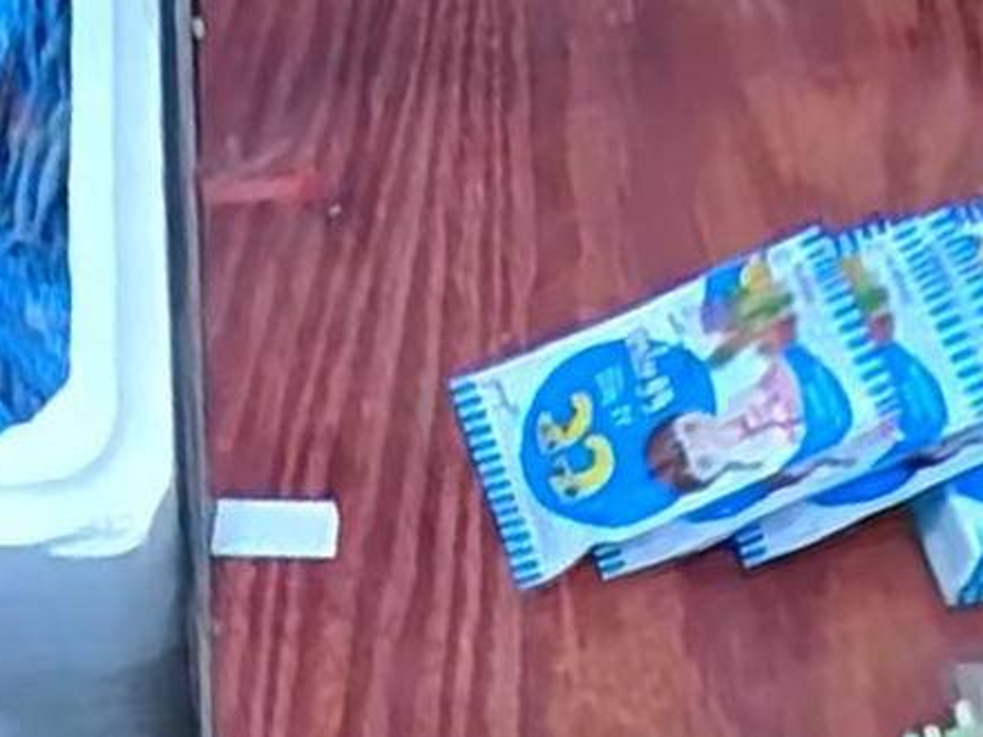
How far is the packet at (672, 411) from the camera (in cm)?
46.1
